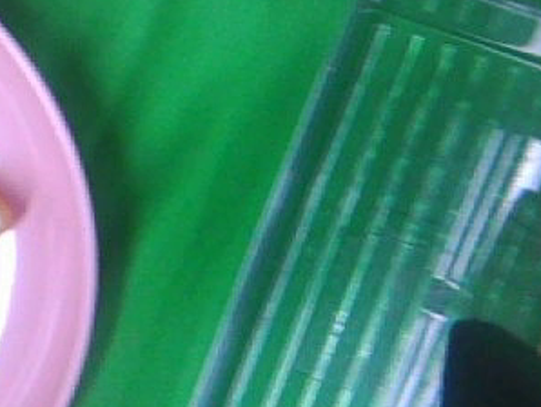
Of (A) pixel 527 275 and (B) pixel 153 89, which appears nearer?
(B) pixel 153 89

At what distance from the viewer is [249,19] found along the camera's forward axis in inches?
11.24

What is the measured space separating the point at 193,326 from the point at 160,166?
2.09 inches

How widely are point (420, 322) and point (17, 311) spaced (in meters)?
0.130

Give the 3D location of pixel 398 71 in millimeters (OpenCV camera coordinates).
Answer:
(40, -42, 293)

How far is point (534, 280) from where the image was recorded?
1.004 ft

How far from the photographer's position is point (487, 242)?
303 millimetres

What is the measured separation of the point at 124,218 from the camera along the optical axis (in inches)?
11.37

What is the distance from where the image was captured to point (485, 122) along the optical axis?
298 mm

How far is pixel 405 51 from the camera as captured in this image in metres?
0.292

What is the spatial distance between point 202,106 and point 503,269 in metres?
0.110

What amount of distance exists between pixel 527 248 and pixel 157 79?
130mm

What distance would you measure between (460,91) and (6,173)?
0.476 feet

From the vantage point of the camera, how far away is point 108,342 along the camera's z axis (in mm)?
293

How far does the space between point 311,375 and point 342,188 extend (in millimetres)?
62

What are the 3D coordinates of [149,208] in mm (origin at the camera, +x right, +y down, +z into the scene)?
(-39, 2, 289)

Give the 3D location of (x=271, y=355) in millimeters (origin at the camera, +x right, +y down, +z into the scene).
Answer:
(0, 49, 299)

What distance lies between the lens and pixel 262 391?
0.300 m

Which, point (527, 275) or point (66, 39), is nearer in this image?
point (66, 39)

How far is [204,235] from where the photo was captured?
0.293 metres
